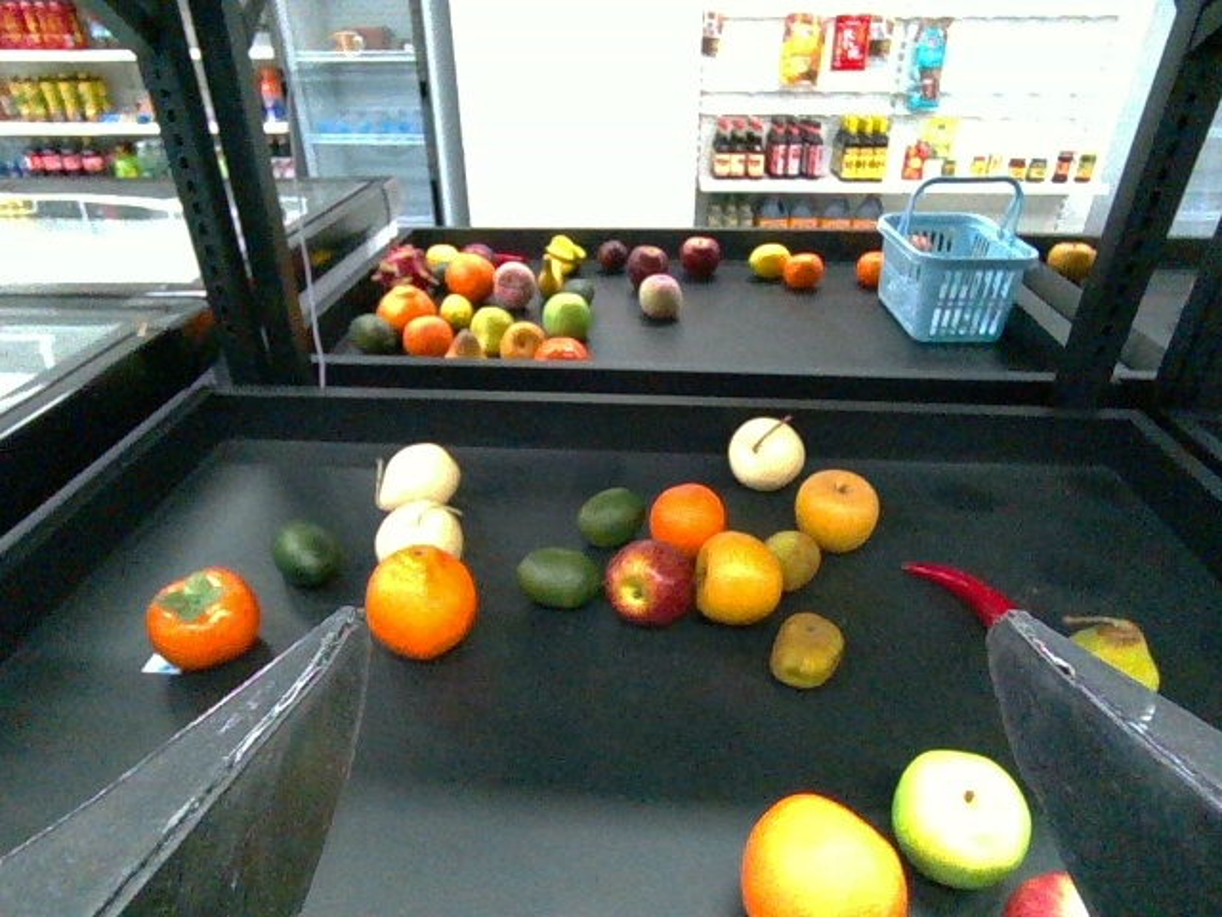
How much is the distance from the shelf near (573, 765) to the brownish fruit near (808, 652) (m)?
Approximately 0.213m

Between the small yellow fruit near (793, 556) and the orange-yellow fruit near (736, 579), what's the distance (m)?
Approximately 0.088m

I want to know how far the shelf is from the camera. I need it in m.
Approximately 0.585m

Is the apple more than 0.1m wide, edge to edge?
No

